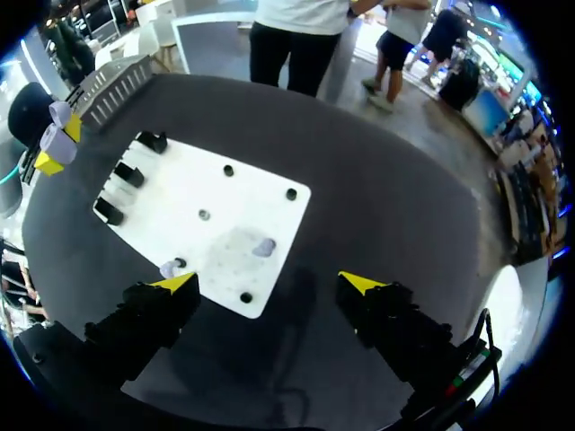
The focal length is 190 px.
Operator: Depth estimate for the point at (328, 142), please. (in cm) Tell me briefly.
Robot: Approximately 24.8 centimetres.
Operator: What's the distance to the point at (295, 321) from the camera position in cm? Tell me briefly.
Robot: Approximately 17.4 centimetres.
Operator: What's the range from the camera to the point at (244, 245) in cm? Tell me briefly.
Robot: About 19.3 centimetres.
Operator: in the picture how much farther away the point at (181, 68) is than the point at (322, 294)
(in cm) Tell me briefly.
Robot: Around 129.7 centimetres deeper.
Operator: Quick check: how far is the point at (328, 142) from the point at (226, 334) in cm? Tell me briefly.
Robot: Roughly 27.3 centimetres in a straight line.
